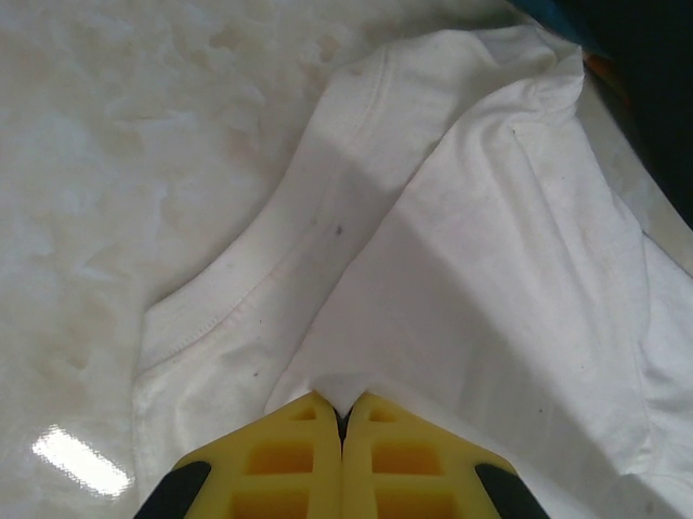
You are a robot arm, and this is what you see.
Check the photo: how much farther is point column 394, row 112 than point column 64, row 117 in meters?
It's 0.035 m deeper.
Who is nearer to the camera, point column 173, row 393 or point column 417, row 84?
Closer: point column 173, row 393
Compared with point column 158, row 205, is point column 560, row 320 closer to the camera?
No
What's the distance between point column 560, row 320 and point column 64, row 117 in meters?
Straight line: 0.260 m.
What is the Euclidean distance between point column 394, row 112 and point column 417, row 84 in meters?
Straight line: 0.019 m.
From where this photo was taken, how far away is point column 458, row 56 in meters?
Roughly 0.211 m.
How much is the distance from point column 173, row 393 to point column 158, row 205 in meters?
They're about 0.082 m apart.
